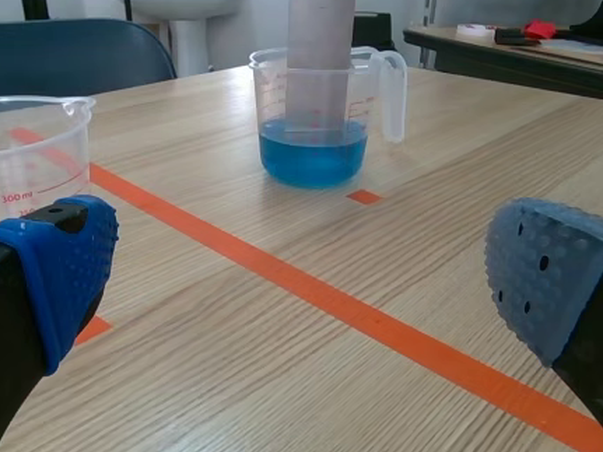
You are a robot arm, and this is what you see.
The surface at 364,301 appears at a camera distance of 276 mm.
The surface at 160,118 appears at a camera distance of 548 mm.
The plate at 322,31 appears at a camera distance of 358 mm.
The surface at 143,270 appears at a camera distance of 290 mm.
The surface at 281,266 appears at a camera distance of 302 mm.
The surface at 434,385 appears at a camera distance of 226 mm.
